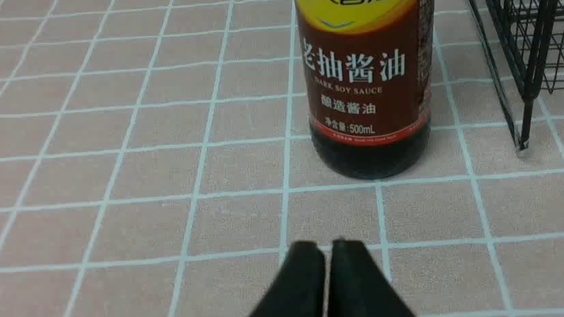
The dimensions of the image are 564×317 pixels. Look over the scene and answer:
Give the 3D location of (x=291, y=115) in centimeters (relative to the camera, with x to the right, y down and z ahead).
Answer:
(0.5, -2.6, 36.5)

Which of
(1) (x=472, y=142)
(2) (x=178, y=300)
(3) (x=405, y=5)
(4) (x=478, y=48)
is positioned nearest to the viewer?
(3) (x=405, y=5)

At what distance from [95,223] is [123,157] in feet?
0.160

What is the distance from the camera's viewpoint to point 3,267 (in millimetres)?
307

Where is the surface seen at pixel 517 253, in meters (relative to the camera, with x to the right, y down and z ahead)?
(0.105, 0.043, 0.273)

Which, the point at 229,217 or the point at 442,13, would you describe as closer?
the point at 229,217

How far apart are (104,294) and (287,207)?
0.094 m

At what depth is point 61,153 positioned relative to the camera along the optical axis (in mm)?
365

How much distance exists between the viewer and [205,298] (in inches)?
10.98

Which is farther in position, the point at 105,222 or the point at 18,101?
the point at 18,101

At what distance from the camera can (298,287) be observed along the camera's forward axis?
9.6cm

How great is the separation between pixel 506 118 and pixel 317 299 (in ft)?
0.899

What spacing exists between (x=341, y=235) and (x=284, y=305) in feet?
0.678

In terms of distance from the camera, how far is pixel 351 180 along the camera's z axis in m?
0.319

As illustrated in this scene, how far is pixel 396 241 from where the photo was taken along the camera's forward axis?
0.941 feet

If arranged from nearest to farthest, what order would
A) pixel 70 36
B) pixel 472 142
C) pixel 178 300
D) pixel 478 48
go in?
pixel 178 300
pixel 472 142
pixel 478 48
pixel 70 36

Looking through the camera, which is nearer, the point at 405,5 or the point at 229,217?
the point at 405,5

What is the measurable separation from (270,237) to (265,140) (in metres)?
0.071

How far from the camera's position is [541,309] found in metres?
0.252

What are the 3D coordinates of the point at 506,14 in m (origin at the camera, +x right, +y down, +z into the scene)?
(0.116, -0.075, 0.311)

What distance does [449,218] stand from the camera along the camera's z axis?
0.961ft

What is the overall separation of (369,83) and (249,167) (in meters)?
0.097

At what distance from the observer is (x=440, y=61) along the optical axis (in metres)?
0.383
